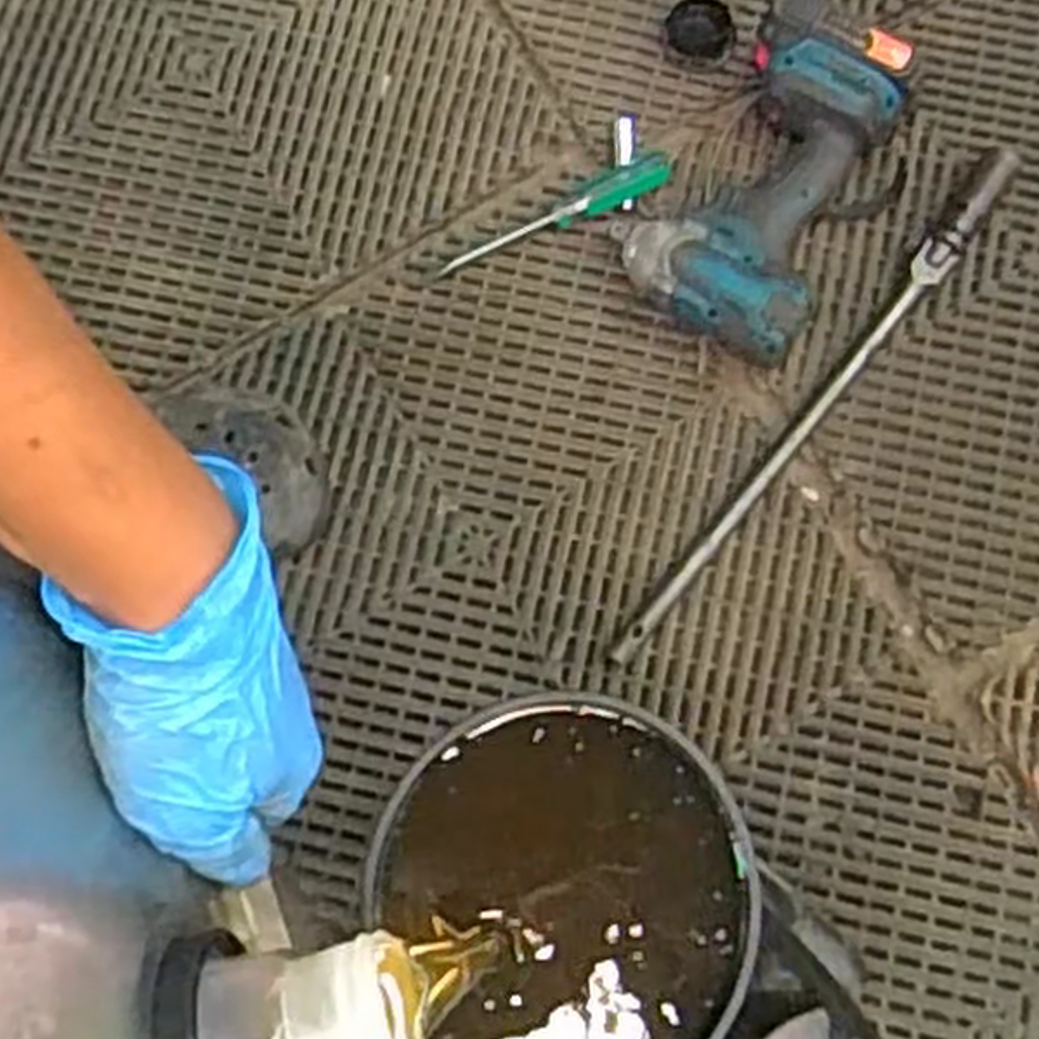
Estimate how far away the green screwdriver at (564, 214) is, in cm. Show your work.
Opposite edges: (437, 275), (673, 161)
True span across the line of sight ~ 18.5 cm
Apparent span = sqrt((673 - 437)**2 + (275 - 161)**2) = 262 px
Focal length ~ 1260 px
Depth = focal length * true span / apparent span = 1260 * 18.5 / 262 = 89.0 cm
